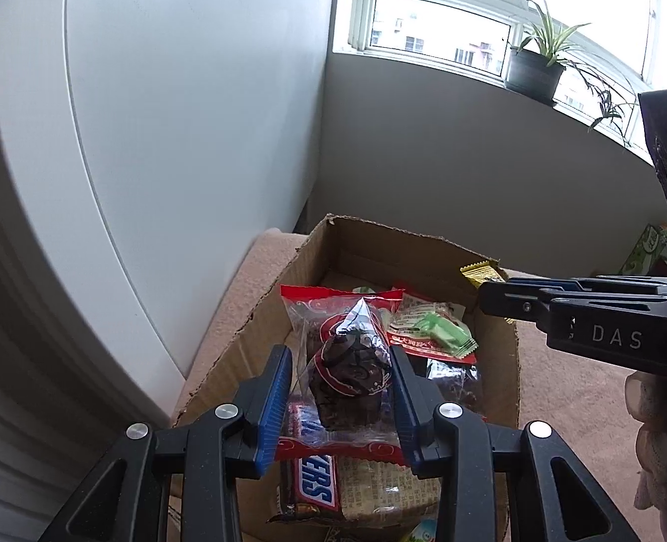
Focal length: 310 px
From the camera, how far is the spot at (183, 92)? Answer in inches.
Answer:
Somewhere near 6 in.
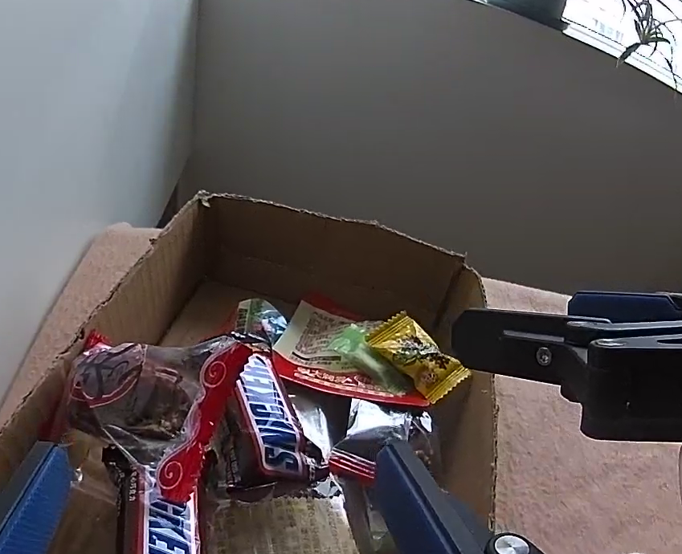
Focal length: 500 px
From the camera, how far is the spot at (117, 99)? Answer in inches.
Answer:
Somewhere near 14 in.
